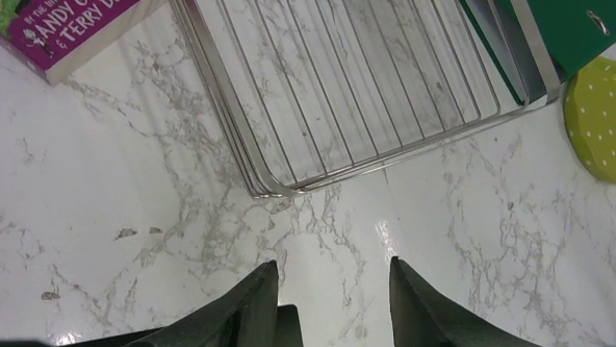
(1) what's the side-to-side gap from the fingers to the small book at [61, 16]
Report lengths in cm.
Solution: 19.2 cm left
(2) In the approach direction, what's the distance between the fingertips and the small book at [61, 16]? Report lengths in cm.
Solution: roughly 21.2 cm
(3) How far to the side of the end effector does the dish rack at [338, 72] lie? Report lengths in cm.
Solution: 0.4 cm right
